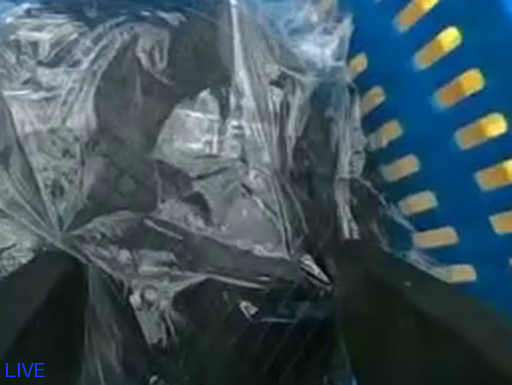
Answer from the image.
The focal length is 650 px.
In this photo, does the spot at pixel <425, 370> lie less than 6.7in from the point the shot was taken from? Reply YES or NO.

YES

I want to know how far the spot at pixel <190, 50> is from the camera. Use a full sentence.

The range from the camera to the spot at pixel <190, 50> is 4.2in.

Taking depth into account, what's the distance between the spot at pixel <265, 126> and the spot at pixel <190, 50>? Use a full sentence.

In the real scene, the spot at pixel <265, 126> and the spot at pixel <190, 50> are separated by 0.7in, point to point.

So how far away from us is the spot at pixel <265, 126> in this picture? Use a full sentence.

The z-distance from the camera to the spot at pixel <265, 126> is 4.2in.

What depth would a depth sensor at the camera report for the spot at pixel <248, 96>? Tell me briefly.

The depth at the spot at pixel <248, 96> is 4.2in.

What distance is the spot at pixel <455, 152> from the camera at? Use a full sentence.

The camera sees the spot at pixel <455, 152> at a depth of 4.7in.

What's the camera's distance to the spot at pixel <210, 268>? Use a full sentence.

From the lens, the spot at pixel <210, 268> is about 4.1in away.

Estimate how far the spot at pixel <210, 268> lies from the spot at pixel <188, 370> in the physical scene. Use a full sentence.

The direct distance between the spot at pixel <188, 370> and the spot at pixel <210, 268> works out to 0.6in.

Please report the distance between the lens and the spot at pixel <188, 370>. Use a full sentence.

Seen from the camera, the spot at pixel <188, 370> lies at a depth of 4.1in.

